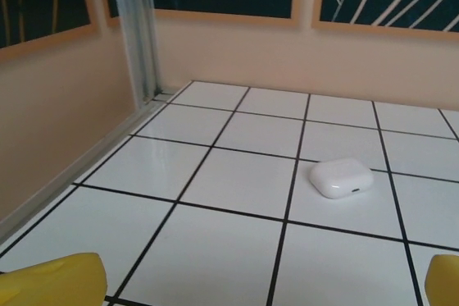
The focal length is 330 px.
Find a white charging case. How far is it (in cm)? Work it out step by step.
Pixel: (338, 179)
Endpoints: (312, 183), (371, 173)
Span in the image = sqrt((371 - 312)**2 + (183 - 173)**2) = 60 px
Actual span ~ 5.8 cm
Depth = focal length * actual span / span in the image = 330 * 5.8 / 60 = 31.9 cm
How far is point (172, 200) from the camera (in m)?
0.297
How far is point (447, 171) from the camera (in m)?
0.354
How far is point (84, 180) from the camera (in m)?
0.316
